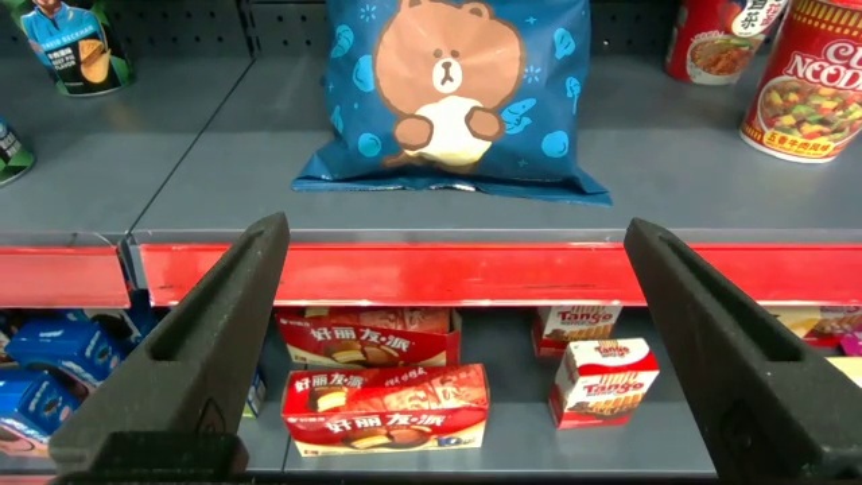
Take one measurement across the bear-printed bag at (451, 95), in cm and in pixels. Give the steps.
Actual size ≈ 16.0 cm
Opposite edges: (325, 89), (577, 101)
Size in pixels = √((577 - 325)² + (101 - 89)²) = 252 px
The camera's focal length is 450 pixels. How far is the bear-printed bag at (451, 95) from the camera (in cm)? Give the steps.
Depth = focal length · actual size / size in pixels = 450 · 16.0 / 252 = 28.6 cm
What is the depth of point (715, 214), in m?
0.283
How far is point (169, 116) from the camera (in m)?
0.390
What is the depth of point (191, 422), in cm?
7.0
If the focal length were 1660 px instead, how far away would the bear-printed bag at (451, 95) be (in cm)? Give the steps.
Depth = focal length · actual size / size in pixels = 1660 · 16.0 / 252 = 105.4 cm
